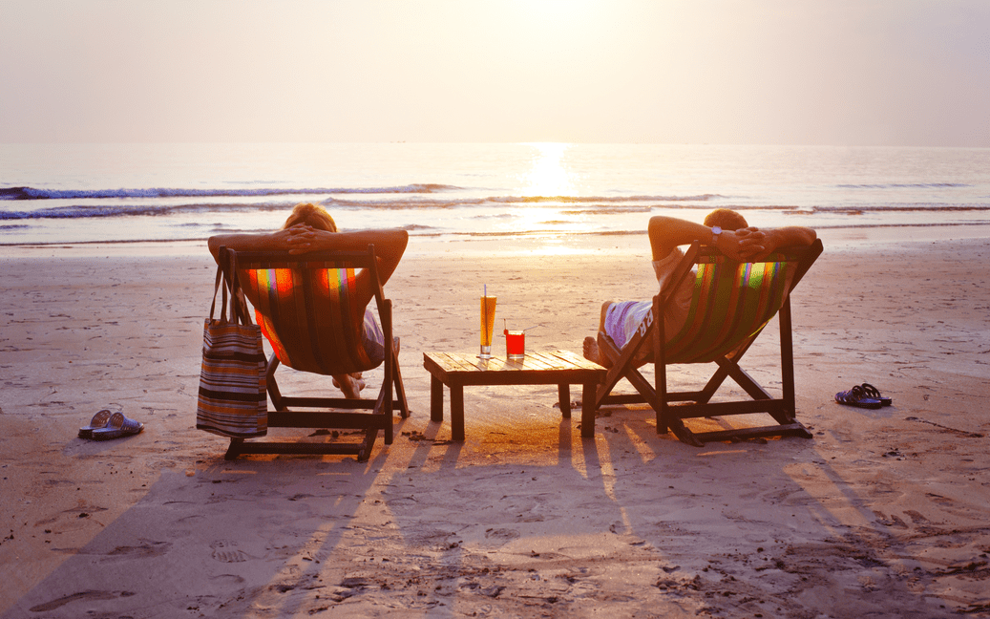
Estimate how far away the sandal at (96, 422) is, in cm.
398.2
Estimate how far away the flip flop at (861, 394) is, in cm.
456.2
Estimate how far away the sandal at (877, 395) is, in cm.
458.2
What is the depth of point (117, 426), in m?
3.959
